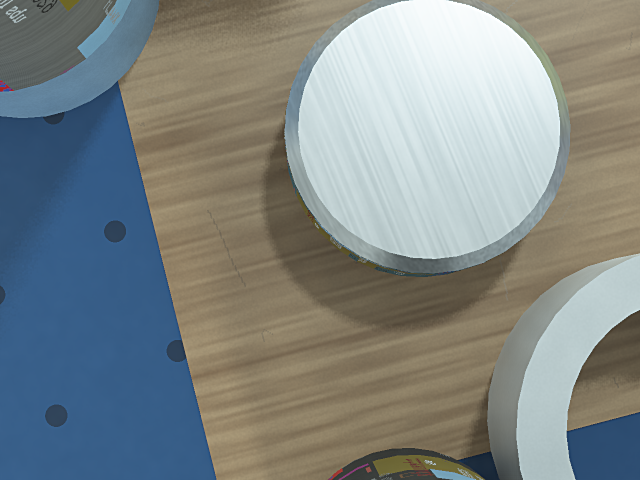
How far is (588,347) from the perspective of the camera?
30.7 cm

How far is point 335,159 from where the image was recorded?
0.322 meters

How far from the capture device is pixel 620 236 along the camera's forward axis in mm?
357

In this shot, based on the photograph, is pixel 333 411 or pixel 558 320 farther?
pixel 333 411

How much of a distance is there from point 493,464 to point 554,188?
0.301 feet

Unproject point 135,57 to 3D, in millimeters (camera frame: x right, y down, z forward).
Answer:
(-60, -59, 357)

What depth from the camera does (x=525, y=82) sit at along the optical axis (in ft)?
1.066

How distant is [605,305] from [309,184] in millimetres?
91

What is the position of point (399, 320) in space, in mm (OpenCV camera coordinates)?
(25, 26, 354)

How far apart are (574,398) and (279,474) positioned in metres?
0.097

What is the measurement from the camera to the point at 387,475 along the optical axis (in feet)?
0.962

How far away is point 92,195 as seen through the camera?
0.356 meters

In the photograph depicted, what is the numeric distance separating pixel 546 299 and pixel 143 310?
5.01 inches

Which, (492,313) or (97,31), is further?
(492,313)

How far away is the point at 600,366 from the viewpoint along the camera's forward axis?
35.4cm

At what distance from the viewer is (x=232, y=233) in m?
0.355

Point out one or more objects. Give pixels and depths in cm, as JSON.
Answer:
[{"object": "can", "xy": [426, 135], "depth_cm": 32.3}]

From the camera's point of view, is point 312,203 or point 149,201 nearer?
point 312,203
